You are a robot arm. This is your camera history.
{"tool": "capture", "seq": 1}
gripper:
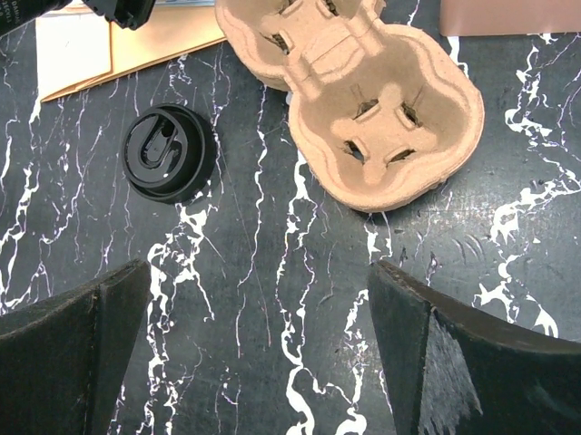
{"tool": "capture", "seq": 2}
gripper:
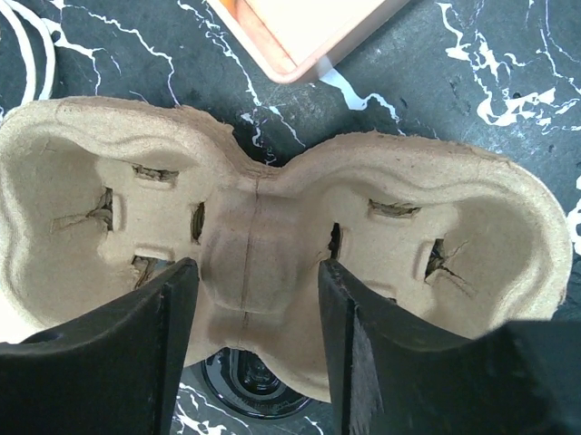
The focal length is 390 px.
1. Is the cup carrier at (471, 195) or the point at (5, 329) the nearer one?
The cup carrier at (471, 195).
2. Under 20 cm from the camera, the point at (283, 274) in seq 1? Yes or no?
No.
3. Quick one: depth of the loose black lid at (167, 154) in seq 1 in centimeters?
Around 33.3 cm.
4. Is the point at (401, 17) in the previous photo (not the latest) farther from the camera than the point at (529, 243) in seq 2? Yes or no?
Yes.
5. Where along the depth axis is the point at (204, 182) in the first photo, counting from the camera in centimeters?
Around 35.0 cm.
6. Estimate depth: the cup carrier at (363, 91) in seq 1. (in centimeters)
Around 27.4 cm.
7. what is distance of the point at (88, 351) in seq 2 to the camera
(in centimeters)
Around 6.1 cm.
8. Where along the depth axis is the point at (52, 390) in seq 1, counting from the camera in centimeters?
Around 8.2 cm.
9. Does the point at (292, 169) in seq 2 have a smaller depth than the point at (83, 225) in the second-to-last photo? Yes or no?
Yes.
